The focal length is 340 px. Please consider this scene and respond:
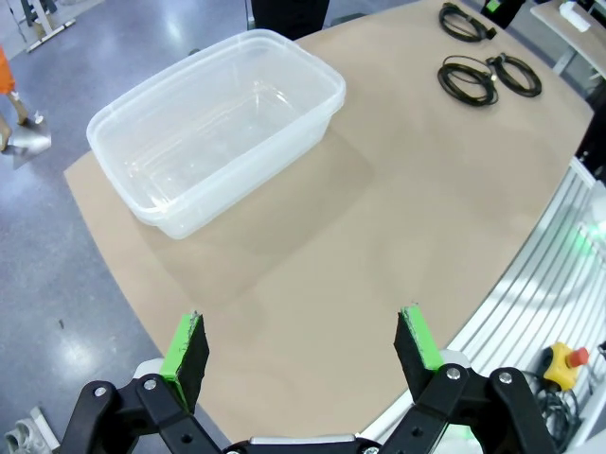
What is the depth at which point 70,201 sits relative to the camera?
1422mm

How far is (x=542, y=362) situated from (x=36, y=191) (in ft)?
7.088

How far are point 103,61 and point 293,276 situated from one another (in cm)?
230.6

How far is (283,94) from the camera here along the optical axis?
21.66 inches

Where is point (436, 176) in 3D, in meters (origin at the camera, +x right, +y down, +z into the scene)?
(0.223, -0.093, 0.535)

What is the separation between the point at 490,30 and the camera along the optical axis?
0.743 metres

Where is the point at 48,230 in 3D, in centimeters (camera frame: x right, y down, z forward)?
(-123.4, -1.2, 135.2)

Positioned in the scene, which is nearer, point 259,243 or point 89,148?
point 259,243

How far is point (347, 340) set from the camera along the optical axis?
41.9 centimetres

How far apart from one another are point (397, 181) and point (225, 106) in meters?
0.309

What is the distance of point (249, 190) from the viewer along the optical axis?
1.579ft

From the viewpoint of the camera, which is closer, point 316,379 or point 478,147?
point 316,379

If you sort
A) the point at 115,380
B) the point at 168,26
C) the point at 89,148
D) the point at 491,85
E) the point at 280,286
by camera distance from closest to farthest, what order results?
the point at 280,286
the point at 491,85
the point at 115,380
the point at 89,148
the point at 168,26

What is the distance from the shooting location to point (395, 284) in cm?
45.4

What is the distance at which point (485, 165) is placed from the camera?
559mm

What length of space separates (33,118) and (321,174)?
7.096ft

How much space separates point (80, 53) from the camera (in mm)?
1901

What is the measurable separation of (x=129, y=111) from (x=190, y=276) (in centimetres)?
25.1

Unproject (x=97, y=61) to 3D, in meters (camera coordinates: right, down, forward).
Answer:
(-1.410, -1.174, 1.855)

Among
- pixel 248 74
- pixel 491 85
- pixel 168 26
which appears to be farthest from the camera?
pixel 168 26

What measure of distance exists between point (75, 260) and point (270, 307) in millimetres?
1313

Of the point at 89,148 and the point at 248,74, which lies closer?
the point at 248,74

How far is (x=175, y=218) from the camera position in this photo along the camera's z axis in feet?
1.217
